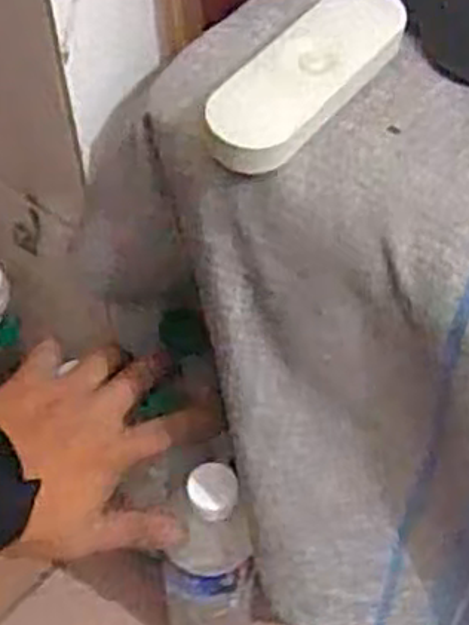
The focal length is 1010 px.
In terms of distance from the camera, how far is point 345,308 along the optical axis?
493 millimetres

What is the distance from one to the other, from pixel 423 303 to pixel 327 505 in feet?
0.545

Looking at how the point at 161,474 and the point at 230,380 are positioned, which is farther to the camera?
the point at 161,474

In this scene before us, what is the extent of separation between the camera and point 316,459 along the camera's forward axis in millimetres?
553

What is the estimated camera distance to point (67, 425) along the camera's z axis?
617mm

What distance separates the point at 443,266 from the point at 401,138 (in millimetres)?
70

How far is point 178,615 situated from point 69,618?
0.266 feet

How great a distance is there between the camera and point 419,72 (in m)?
0.499

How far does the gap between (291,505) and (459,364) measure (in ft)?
0.529

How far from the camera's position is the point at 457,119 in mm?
477

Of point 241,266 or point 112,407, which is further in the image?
point 112,407

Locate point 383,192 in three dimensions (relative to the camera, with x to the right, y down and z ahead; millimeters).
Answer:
(69, -56, 458)

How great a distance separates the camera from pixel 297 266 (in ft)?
1.592

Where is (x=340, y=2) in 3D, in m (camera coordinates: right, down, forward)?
(0.055, -0.162, 0.512)

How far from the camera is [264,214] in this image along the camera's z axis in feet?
1.573

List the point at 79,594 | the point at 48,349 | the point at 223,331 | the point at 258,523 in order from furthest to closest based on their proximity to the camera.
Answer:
1. the point at 79,594
2. the point at 48,349
3. the point at 258,523
4. the point at 223,331

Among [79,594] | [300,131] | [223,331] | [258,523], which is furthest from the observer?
[79,594]

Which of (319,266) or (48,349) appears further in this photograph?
(48,349)

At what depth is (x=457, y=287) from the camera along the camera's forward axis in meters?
0.438

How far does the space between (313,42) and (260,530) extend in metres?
0.276

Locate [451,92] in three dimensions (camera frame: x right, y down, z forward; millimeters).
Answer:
(109, -111, 492)

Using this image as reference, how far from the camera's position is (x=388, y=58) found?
499 mm

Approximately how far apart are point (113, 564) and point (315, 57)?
0.458 meters
